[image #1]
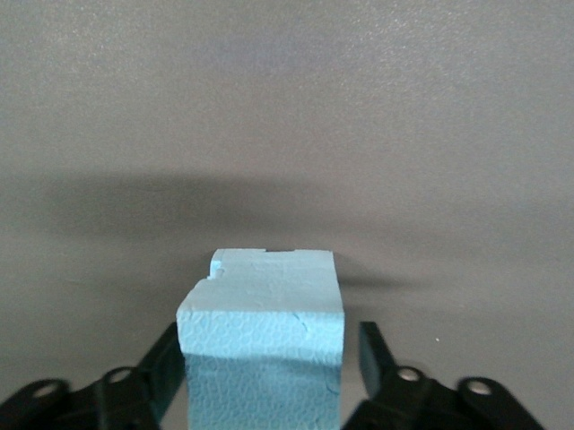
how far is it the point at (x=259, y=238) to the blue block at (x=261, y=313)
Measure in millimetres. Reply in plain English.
Straight-line distance, the point at (x=259, y=238) to the blue block at (x=261, y=313): 64 mm.
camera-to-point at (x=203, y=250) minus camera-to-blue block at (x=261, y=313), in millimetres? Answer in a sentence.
The camera's distance to the point at (x=203, y=250) is greater than its distance to the blue block at (x=261, y=313) by 62 mm.
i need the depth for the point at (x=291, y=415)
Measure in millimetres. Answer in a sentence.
The point at (x=291, y=415) has a depth from the camera of 125 mm.
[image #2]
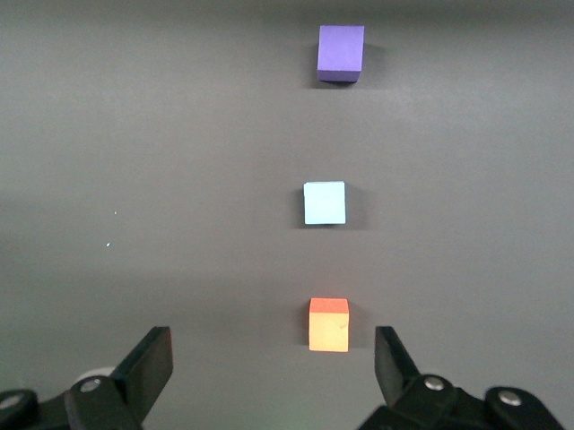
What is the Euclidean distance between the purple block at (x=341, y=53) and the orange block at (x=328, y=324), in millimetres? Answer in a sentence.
The purple block at (x=341, y=53) and the orange block at (x=328, y=324) are 392 mm apart.
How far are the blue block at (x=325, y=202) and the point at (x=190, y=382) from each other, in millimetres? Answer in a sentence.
The distance of the blue block at (x=325, y=202) from the point at (x=190, y=382) is about 419 mm.
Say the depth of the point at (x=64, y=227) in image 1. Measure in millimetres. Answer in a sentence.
Looking through the camera, the point at (x=64, y=227) in image 1 is about 177 mm away.
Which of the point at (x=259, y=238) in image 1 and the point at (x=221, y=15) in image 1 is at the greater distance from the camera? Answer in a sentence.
When the point at (x=259, y=238) in image 1 and the point at (x=221, y=15) in image 1 are compared by camera distance, the farther is the point at (x=259, y=238) in image 1.
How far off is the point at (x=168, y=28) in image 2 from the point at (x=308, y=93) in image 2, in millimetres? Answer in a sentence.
The direct distance between the point at (x=308, y=93) in image 2 and the point at (x=168, y=28) in image 2 works out to 251 mm.
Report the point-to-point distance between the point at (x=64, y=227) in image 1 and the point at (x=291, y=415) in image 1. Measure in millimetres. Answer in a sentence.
distance from the point at (x=64, y=227) in image 1 to the point at (x=291, y=415) in image 1 is roughly 144 mm
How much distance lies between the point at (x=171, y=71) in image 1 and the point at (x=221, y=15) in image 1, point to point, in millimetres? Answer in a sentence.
The real-world distance between the point at (x=171, y=71) in image 1 and the point at (x=221, y=15) in image 1 is approximately 33 mm.
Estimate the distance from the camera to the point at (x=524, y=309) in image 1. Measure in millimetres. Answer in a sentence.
The point at (x=524, y=309) in image 1 lies at roughly 184 mm from the camera.
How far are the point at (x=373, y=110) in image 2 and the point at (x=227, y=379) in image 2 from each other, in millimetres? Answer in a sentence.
Measured point to point, the point at (x=373, y=110) in image 2 and the point at (x=227, y=379) in image 2 are 526 mm apart.
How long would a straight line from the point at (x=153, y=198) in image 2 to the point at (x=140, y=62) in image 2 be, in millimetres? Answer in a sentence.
The straight-line distance between the point at (x=153, y=198) in image 2 and the point at (x=140, y=62) in image 2 is 226 mm.
